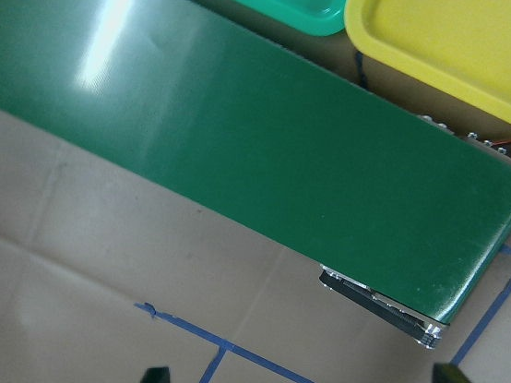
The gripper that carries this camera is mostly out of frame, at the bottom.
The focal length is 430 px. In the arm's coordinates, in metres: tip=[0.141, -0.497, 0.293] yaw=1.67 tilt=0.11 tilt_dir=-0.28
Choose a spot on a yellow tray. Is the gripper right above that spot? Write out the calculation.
Yellow tray: at (490, 52)
Going straight down, the gripper lands at: (292, 238)
Gap right in the image ≈ 0.186 m
Gap up in the image ≈ 0.163 m
Image right, in the arm's axes = (cos(yaw), sin(yaw)) = (cos(1.67), sin(1.67)) = (-0.099, 0.995)
Image up, in the arm's axes = (-sin(yaw), cos(yaw)) = (-0.995, -0.099)
Move = gap right × image right + gap up × image up = 0.186 × (-0.099, 0.995) + 0.163 × (-0.995, -0.099) = (-0.181, 0.169) m
Goal = tip + move = (0.141, -0.497) + (-0.181, 0.169) = (-0.040, -0.328) m
Length of the move = √((-0.181)² + 0.169²) = 0.248 m
Lined up (within 0.02 m)? 0.248 ≥ 0.02, so no
